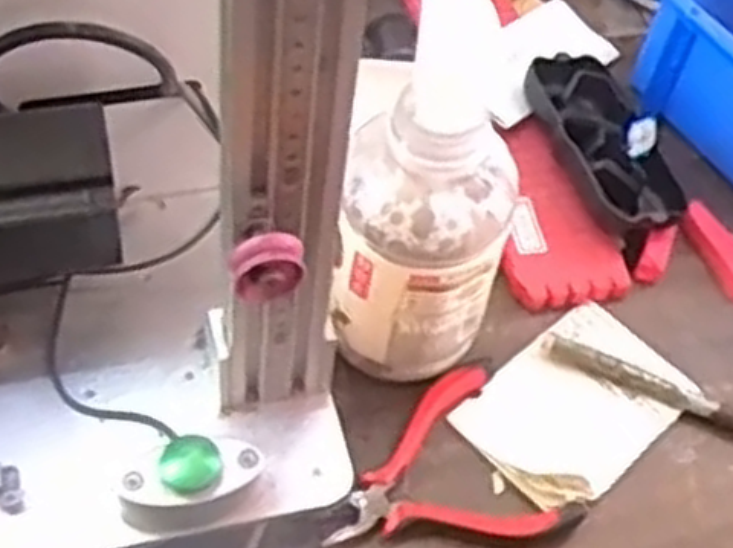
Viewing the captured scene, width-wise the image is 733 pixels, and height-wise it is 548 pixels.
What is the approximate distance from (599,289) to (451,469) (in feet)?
0.407

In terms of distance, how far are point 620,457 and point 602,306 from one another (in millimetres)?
81

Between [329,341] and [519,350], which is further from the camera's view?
[519,350]

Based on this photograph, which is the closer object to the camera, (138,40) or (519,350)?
(138,40)

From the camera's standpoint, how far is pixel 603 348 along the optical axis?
0.561m

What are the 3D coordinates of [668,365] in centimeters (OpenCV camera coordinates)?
(14.6, 4.4, 55.5)

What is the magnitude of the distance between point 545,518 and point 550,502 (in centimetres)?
1.3

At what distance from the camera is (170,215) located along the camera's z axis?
0.561 metres

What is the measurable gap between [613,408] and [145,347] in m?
0.219

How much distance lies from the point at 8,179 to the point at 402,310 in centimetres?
16.9

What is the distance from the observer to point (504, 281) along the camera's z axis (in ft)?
1.863

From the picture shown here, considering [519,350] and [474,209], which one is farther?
[519,350]

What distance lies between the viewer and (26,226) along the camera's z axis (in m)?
0.430

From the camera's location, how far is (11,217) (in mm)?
428

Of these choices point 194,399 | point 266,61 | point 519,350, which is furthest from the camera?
point 519,350

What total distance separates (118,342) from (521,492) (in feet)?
0.628

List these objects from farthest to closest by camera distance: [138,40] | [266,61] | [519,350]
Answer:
[519,350] → [138,40] → [266,61]

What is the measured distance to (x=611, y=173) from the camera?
0.571m

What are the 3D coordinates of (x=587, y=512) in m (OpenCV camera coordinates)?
(0.096, 0.103, 0.504)

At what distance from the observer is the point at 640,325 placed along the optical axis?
568mm

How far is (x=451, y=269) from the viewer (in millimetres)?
455

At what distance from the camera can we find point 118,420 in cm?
48.7

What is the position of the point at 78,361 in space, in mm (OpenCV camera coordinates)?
(-127, 38, 498)
